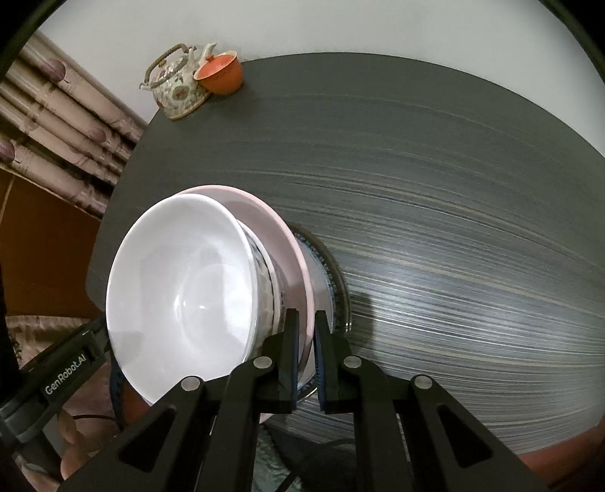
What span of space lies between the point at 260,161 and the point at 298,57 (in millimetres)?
259

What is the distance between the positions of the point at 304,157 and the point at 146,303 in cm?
23.4

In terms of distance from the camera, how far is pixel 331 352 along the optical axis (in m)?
0.085

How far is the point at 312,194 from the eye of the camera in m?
0.257

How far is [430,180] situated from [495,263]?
119mm

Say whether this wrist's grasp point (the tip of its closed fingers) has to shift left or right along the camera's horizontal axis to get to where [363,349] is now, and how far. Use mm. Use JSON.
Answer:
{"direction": "right", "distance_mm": 56}

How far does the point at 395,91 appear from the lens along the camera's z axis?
26.1cm

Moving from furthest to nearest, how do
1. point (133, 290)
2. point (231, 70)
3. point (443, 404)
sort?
point (231, 70) → point (133, 290) → point (443, 404)

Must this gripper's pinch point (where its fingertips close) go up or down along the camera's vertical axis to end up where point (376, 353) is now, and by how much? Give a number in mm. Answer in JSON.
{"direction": "down", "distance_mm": 56}

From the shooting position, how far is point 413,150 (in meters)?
0.238

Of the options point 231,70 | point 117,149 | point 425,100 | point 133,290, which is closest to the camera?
point 133,290

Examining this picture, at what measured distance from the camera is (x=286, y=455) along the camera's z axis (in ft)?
0.649

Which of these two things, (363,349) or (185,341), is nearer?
(185,341)

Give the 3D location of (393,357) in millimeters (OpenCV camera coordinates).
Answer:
(85, 96, 201)

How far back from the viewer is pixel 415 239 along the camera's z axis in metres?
0.220

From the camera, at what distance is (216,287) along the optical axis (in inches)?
5.99

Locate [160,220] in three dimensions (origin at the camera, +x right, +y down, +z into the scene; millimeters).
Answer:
(-93, -24, 129)

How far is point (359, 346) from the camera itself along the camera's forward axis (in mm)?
211

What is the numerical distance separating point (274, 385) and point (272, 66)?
1.611ft

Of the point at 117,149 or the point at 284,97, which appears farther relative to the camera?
the point at 117,149

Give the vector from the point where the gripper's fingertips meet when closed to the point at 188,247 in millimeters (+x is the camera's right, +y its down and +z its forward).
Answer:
(-80, -43, 16)

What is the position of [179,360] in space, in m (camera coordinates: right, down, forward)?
(-0.091, 0.075, 0.141)

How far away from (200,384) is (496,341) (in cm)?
26.0

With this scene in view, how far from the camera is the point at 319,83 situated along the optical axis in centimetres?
29.6

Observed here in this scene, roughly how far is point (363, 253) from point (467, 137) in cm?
21.7

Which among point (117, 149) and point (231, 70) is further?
point (117, 149)

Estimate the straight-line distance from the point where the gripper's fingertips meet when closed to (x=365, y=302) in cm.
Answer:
10.7
